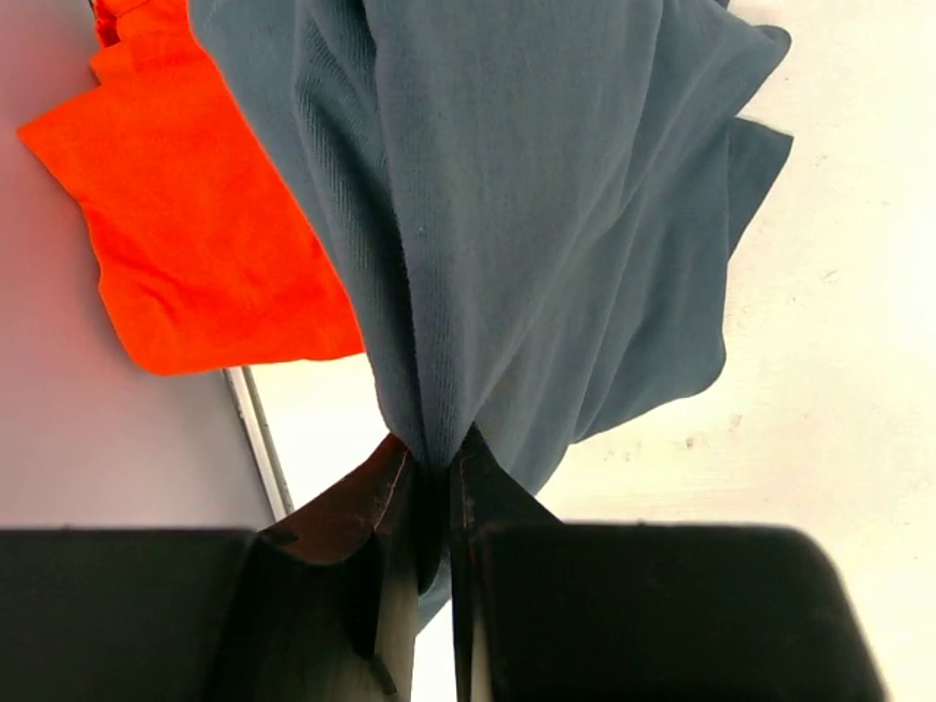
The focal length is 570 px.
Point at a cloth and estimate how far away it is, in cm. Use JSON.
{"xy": [220, 278], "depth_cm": 32.9}
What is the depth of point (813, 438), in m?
0.328
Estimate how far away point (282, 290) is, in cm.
32.7
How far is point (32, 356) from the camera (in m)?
0.303
